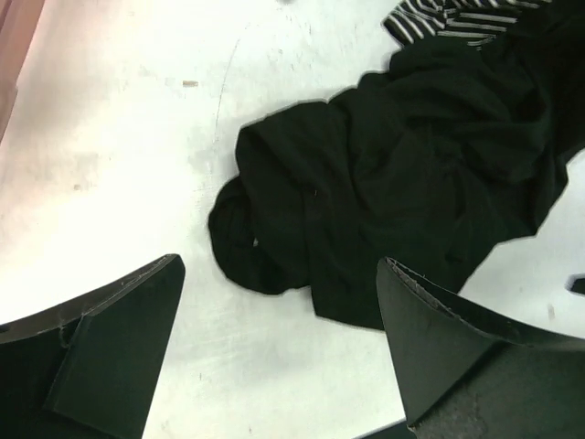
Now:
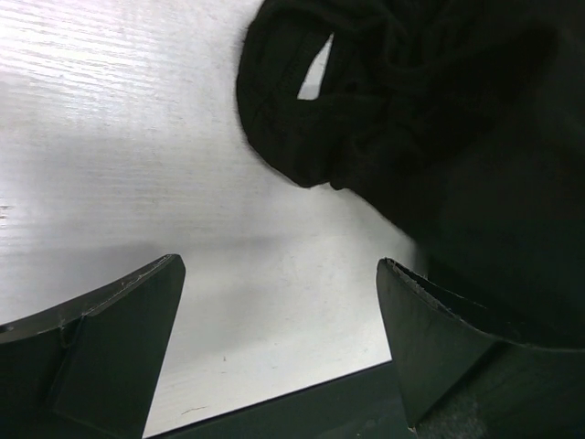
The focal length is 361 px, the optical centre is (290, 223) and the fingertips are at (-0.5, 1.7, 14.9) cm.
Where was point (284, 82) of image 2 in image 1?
[243, 234]
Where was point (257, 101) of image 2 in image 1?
[228, 243]
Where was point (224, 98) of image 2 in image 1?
[207, 255]
